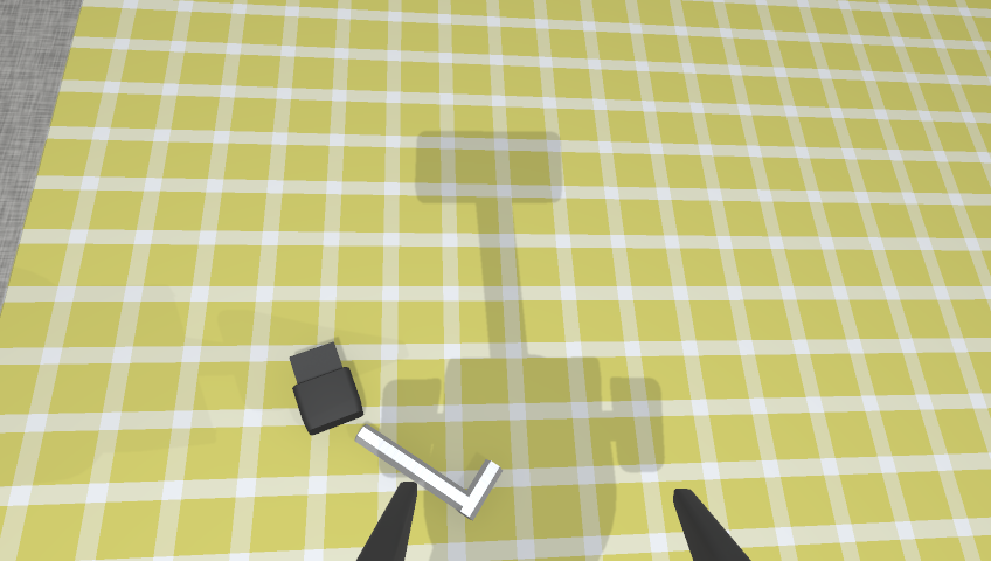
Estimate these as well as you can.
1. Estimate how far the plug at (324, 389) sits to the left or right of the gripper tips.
4 inches to the left.
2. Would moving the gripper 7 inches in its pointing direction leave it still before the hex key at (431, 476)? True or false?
False.
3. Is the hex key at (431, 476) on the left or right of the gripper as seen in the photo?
Left.
